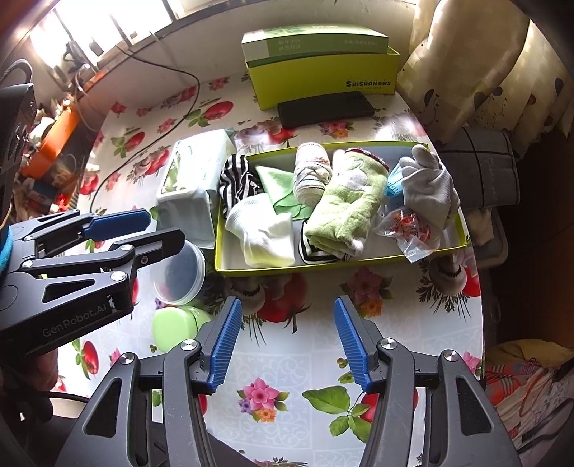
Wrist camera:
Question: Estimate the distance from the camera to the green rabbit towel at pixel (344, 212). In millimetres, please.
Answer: 195mm

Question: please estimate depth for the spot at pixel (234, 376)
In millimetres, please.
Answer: 217mm

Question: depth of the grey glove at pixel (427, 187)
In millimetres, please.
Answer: 187mm

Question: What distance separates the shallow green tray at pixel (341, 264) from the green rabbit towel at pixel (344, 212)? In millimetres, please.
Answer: 52mm

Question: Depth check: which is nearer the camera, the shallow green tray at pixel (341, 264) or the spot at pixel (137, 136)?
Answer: The shallow green tray at pixel (341, 264)

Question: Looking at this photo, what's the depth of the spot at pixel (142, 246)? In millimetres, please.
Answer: 110mm

